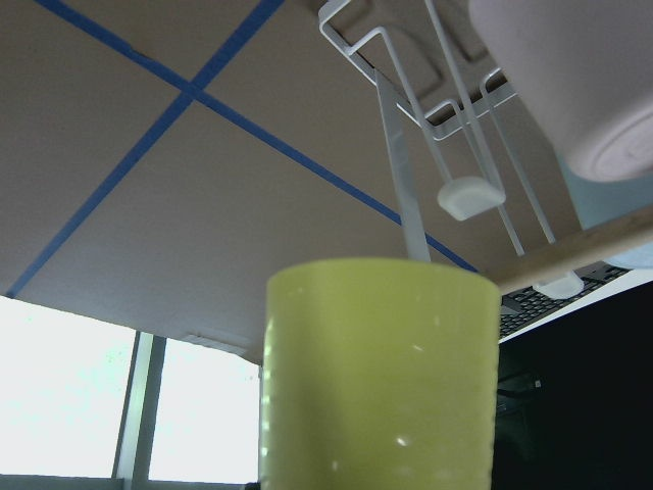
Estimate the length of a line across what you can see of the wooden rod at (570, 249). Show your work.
True size ≈ 1.3 cm
Opposite edges: (566, 237), (577, 268)
Size in the image = √((577 - 566)² + (268 - 237)²) = 33 px
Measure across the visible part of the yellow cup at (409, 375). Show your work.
True size ≈ 5.0 cm
Opposite edges: (263, 372), (495, 378)
Size in the image = √((495 - 263)² + (378 - 372)²) = 232 px
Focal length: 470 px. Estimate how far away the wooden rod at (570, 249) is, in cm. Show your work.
Distance from the camera = focal length × true size / size in the image = 470 × 1.3 / 33 = 18.5 cm
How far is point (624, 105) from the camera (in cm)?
13.6
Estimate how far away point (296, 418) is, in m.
0.091
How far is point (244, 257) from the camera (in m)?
0.502
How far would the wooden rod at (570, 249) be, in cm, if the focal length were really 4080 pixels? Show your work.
Distance from the camera = focal length × true size / size in the image = 4080 × 1.3 / 33 = 160.7 cm
